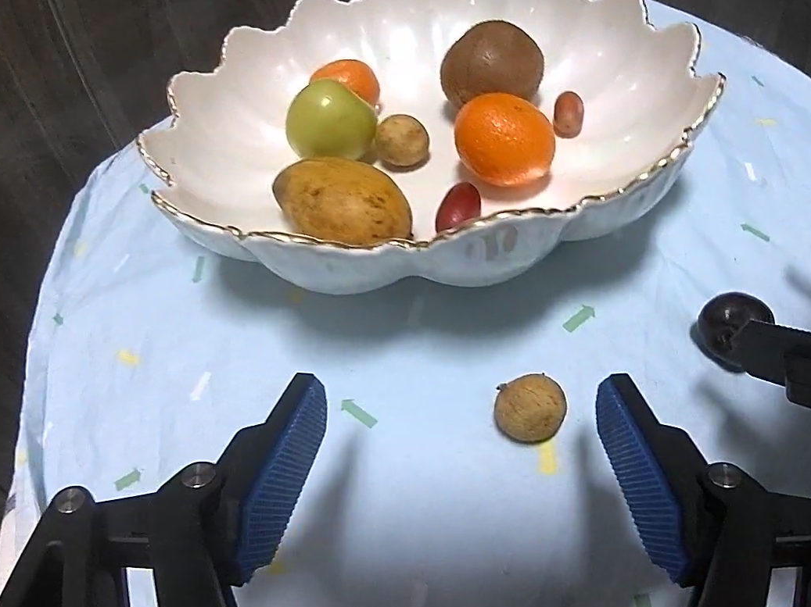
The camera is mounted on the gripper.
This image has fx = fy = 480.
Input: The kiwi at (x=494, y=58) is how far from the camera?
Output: 9.3 in
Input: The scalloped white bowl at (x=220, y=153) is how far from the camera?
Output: 9.2 in
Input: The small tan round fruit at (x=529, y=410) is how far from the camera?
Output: 5.5 in
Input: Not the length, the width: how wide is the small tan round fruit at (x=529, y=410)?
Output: 0.9 in
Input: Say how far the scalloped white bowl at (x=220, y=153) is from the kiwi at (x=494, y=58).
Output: 6.1 in
